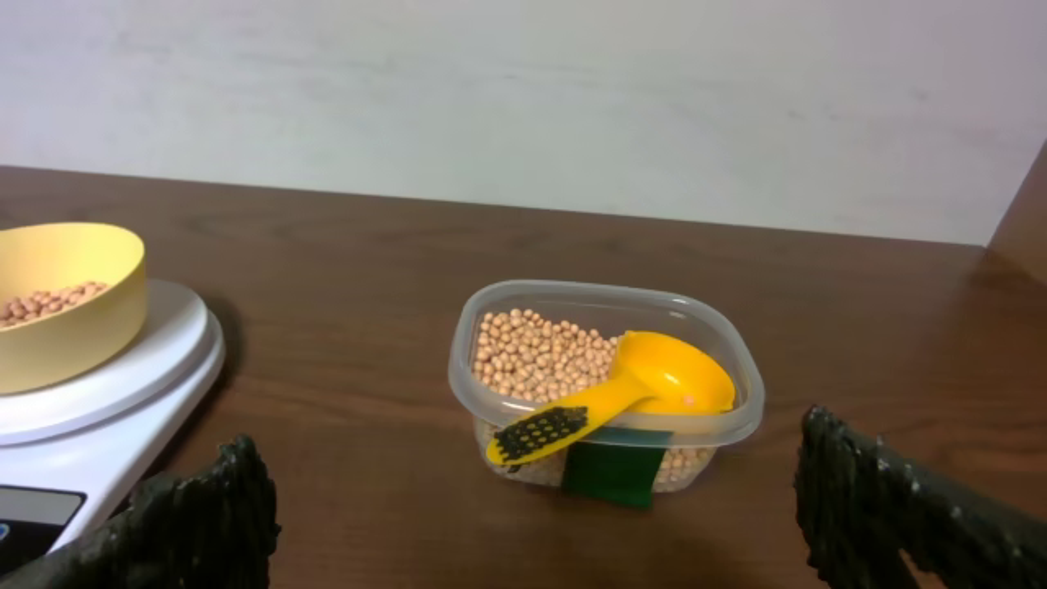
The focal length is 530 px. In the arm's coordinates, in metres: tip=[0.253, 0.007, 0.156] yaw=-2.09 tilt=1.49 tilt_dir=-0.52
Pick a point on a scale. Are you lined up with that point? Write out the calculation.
Scale: at (89, 427)
Going straight down, the gripper lands: below the picture
Gap right in the picture ≈ -0.213 m
Gap up in the picture ≈ 0.134 m
Picture right, in the arm's axes = (cos(yaw), sin(yaw)) = (cos(-2.09), sin(-2.09)) = (-0.496, -0.868)
Picture up, in the arm's axes = (-sin(yaw), cos(yaw)) = (0.868, -0.496)
Move = gap right * picture right + gap up * picture up = -0.213 * (-0.496, -0.868) + 0.134 * (0.868, -0.496) = (0.222, 0.118) m
Target = tip + move = (0.253, 0.007) + (0.222, 0.118) = (0.475, 0.125) m
Length of the move = sqrt(0.222^2 + 0.118^2) = 0.251 m
Lined up (within 0.02 m)? 0.251 >= 0.02, so no
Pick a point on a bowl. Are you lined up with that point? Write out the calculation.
Bowl: at (59, 254)
Going straight down, the gripper lands: below the picture
Gap right in the picture ≈ -0.277 m
Gap up in the picture ≈ 0.223 m
Picture right, in the arm's axes = (cos(yaw), sin(yaw)) = (cos(-2.09), sin(-2.09)) = (-0.496, -0.868)
Picture up, in the arm's axes = (-sin(yaw), cos(yaw)) = (0.868, -0.496)
Move = gap right * picture right + gap up * picture up = -0.277 * (-0.496, -0.868) + 0.223 * (0.868, -0.496) = (0.331, 0.130) m
Target = tip + move = (0.253, 0.007) + (0.331, 0.130) = (0.584, 0.137) m
Length of the move = sqrt(0.331^2 + 0.130^2) = 0.356 m
Lined up (within 0.02 m)? 0.356 >= 0.02, so no
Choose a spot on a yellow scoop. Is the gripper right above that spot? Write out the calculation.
Yellow scoop: at (666, 378)
Going straight down, the gripper lands: below the picture
Gap right in the picture ≈ 0.090 m
Gap up in the picture ≈ 0.169 m
Picture right, in the arm's axes = (cos(yaw), sin(yaw)) = (cos(-2.09), sin(-2.09)) = (-0.496, -0.868)
Picture up, in the arm's axes = (-sin(yaw), cos(yaw)) = (0.868, -0.496)
Move = gap right * picture right + gap up * picture up = 0.090 * (-0.496, -0.868) + 0.169 * (0.868, -0.496) = (0.102, -0.162) m
Target = tip + move = (0.253, 0.007) + (0.102, -0.162) = (0.355, -0.155) m
Length of the move = sqrt(0.102^2 + (-0.162)^2) = 0.191 m
Lined up (within 0.02 m)? 0.191 >= 0.02, so no
